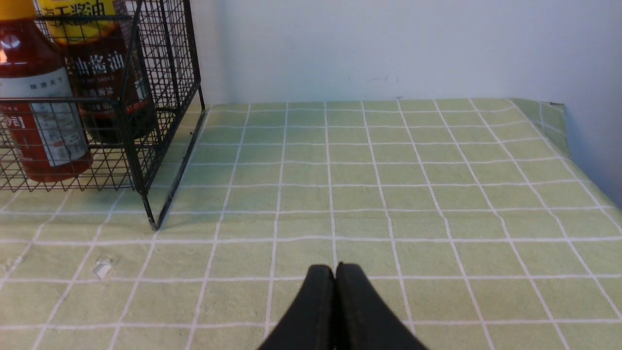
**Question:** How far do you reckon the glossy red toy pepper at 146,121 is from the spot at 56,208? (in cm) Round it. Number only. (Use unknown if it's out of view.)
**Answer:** unknown

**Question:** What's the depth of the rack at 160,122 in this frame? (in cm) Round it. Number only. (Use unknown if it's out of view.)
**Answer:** 45

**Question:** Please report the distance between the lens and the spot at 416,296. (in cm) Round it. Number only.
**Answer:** 32

